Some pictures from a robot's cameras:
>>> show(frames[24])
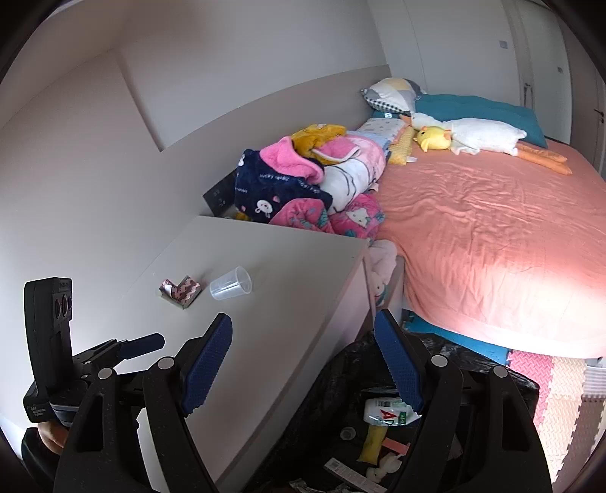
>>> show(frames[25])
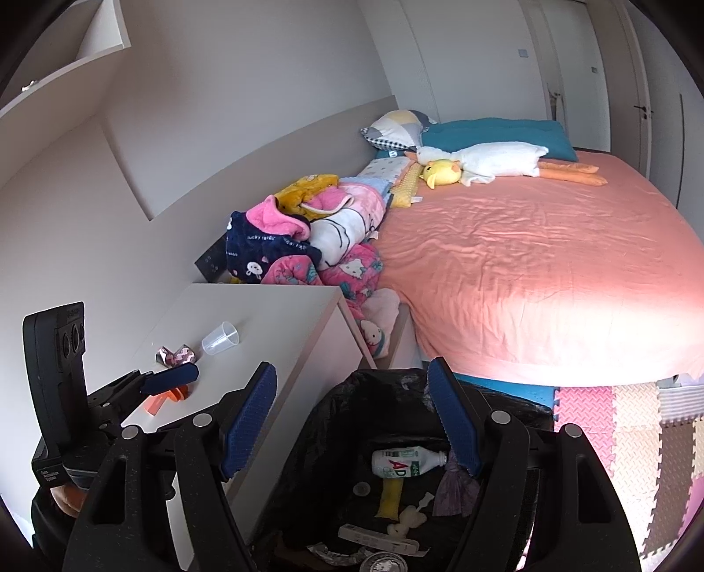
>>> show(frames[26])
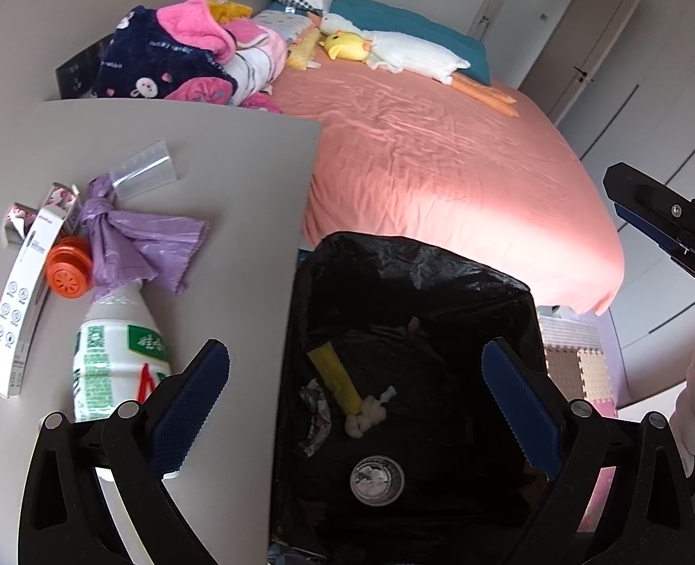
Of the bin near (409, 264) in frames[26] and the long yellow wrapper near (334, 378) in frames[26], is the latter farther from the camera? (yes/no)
Yes
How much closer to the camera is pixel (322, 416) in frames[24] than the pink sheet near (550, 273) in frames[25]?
357 mm
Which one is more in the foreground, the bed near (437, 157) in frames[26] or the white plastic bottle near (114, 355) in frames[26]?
The white plastic bottle
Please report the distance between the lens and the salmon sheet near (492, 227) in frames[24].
600 mm
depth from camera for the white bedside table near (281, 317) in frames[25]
422 mm
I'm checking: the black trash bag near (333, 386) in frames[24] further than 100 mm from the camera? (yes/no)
Yes
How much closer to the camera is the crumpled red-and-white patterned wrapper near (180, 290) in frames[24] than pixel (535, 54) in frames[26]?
2342 mm
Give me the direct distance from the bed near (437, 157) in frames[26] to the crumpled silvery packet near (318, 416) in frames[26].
799 mm
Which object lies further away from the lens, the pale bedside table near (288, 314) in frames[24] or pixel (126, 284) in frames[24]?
Pixel (126, 284) in frames[24]
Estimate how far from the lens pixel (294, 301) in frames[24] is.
307 mm
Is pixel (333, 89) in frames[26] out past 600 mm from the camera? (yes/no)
Yes
